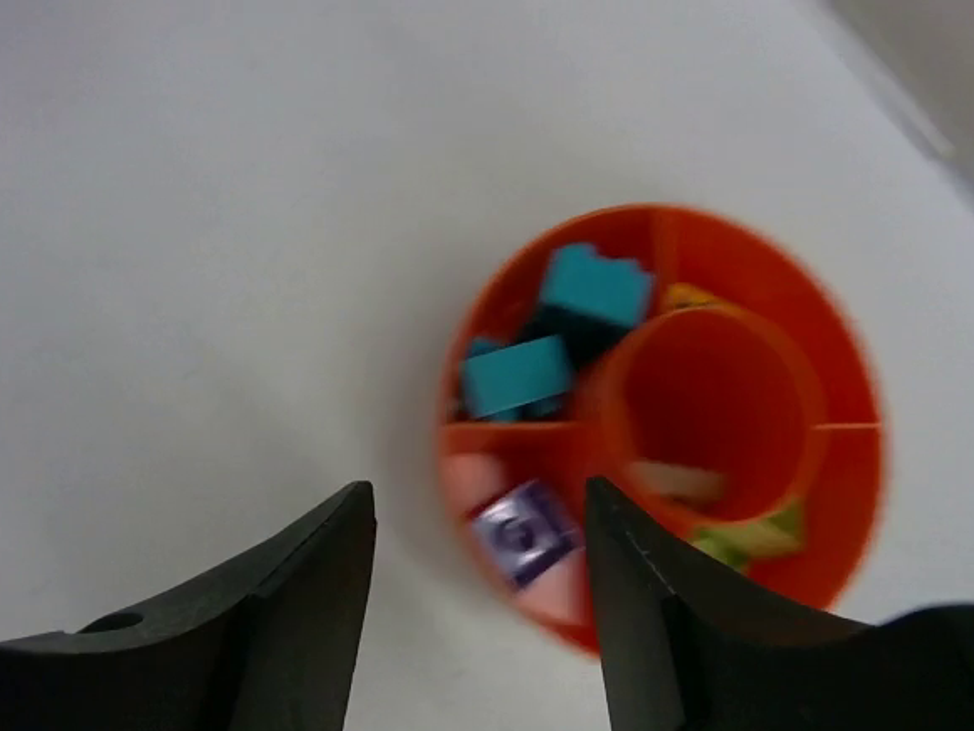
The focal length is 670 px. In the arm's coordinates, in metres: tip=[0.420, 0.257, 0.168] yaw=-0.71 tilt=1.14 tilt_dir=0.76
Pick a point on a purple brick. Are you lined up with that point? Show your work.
Purple brick: pixel (526, 530)
Spot straight below the gripper: (425, 535)
Gap right in the image ≈ 0.025 m
Gap up in the image ≈ -0.004 m
Image right, in the arm's axes = (cos(yaw), sin(yaw)) = (cos(-0.71), sin(-0.71)) = (0.758, -0.652)
Image up, in the arm's axes = (-sin(yaw), cos(yaw)) = (0.652, 0.758)
Move = gap right × image right + gap up × image up = 0.025 × (0.758, -0.652) + (-0.004) × (0.652, 0.758) = (0.016, -0.019) m
Goal = tip + move = (0.420, 0.257) + (0.016, -0.019) = (0.436, 0.238) m
Distance to move = √(0.016² + (-0.019)²) = 0.025 m
Lined up (within 0.02 m)? 0.025 ≥ 0.02, so no
